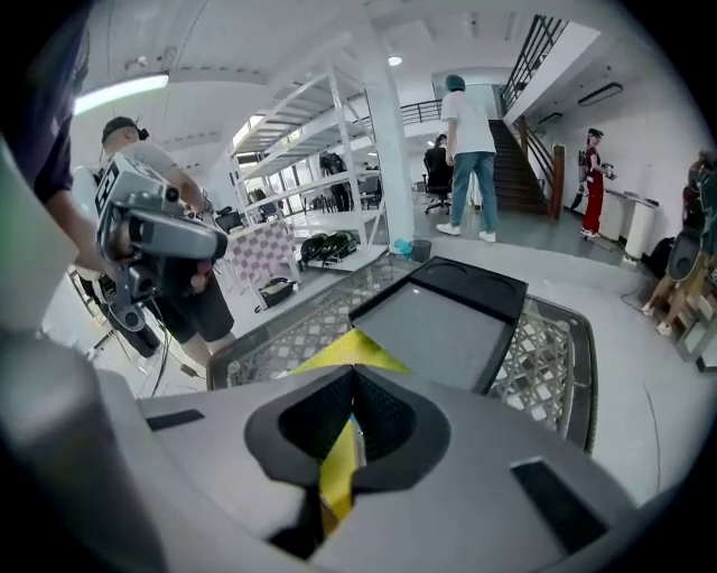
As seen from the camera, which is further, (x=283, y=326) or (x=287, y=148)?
(x=287, y=148)

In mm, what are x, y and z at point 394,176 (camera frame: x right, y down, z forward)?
(305, -897, 1218)

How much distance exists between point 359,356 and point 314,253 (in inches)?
64.60

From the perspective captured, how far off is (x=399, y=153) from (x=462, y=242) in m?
0.902

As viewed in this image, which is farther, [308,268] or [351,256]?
[308,268]

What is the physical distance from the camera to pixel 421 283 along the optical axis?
11.67 inches

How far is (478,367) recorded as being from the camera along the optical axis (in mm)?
156

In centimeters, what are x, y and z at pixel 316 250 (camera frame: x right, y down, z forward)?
(-43.7, -38.2, 174.3)

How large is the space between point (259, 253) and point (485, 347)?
159.2cm

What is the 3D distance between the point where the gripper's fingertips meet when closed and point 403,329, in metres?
0.146

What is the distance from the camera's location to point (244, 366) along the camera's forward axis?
297 millimetres

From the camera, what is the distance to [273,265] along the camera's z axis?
4.846 feet

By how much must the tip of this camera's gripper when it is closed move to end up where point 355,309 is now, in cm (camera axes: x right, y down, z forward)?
(0.4, -1.6, 15.8)

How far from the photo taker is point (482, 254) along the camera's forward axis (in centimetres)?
125.5

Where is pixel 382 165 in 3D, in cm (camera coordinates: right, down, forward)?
(20.7, -100.0, 121.0)

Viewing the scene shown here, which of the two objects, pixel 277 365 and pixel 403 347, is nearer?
pixel 403 347

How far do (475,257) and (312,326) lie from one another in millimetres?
1522

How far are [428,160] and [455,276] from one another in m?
2.559

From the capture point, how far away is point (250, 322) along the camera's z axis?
1.444 meters

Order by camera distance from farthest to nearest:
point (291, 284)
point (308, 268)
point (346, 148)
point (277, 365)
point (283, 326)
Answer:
point (308, 268) → point (291, 284) → point (346, 148) → point (283, 326) → point (277, 365)

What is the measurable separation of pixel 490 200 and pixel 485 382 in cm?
155.5

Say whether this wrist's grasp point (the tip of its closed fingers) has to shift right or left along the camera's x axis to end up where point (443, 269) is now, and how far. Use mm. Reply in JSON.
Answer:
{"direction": "right", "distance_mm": 176}

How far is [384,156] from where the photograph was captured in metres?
1.162

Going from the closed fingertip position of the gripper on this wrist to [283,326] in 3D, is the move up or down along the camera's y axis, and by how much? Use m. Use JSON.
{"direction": "down", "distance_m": 0.044}

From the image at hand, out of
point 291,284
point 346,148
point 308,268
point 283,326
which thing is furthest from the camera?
point 308,268

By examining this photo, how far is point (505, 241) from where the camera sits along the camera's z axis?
3.697ft

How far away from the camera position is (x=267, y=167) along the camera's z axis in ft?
4.907
